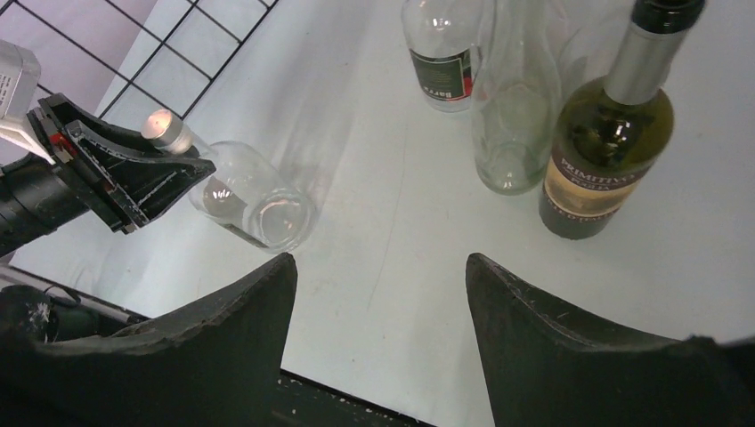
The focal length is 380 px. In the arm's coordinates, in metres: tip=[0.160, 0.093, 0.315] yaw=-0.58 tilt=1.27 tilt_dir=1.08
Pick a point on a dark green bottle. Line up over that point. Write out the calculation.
Dark green bottle: pixel (614, 126)
Where the gripper would land: (462, 326)
Offset right in the picture ≈ 0.130 m
Offset up in the picture ≈ 0.105 m
Picture right, in the arm's axes = (cos(yaw), sin(yaw)) = (cos(-0.58), sin(-0.58)) = (0.836, -0.548)
Picture up, in the arm's axes = (-sin(yaw), cos(yaw)) = (0.548, 0.836)
Move = offset right × picture right + offset up × picture up = 0.130 × (0.836, -0.548) + 0.105 × (0.548, 0.836) = (0.166, 0.017) m
Target = tip + move = (0.160, 0.093) + (0.166, 0.017) = (0.326, 0.110) m
Length of the move = √(0.166² + 0.017²) = 0.167 m
Lined up already (within 0.02 m)? 0.167 ≥ 0.02, so no
